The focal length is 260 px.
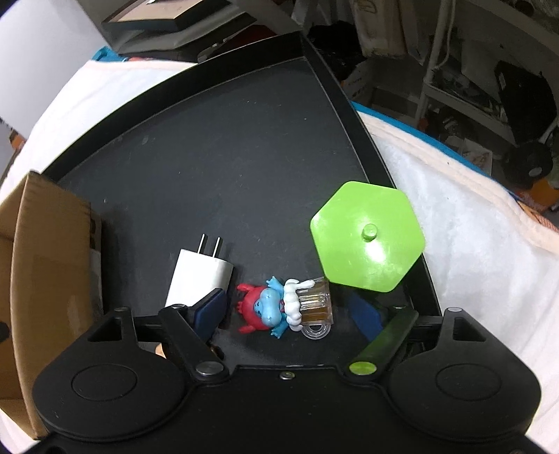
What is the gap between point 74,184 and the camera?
24.5cm

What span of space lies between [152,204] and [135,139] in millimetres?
97

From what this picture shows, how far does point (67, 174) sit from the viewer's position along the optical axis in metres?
0.255

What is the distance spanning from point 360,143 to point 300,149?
46 millimetres

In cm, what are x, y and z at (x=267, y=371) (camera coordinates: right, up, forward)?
(-0.5, -3.4, 5.7)

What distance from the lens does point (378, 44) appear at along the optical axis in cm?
38.7

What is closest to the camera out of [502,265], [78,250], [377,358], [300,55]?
[377,358]

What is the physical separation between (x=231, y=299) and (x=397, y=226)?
112mm

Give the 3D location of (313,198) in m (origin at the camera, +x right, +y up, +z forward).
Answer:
(0.018, 0.022, 0.176)

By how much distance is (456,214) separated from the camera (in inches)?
5.77

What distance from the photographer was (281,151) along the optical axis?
7.59 inches

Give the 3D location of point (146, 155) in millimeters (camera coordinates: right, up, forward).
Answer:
(-138, 74, 223)

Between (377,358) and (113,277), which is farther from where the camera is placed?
(113,277)

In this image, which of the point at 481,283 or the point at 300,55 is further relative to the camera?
the point at 300,55

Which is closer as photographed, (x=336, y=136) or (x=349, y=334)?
(x=349, y=334)

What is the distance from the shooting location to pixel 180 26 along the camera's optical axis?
35.5 cm

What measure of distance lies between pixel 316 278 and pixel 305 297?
0.026m

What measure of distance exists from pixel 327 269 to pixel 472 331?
69 millimetres

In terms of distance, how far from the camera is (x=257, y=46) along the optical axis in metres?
0.203

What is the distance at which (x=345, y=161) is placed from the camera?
18.0 centimetres

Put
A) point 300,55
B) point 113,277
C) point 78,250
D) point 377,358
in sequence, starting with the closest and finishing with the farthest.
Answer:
point 377,358
point 78,250
point 113,277
point 300,55

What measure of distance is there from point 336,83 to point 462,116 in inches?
21.76

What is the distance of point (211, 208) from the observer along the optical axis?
0.189 meters
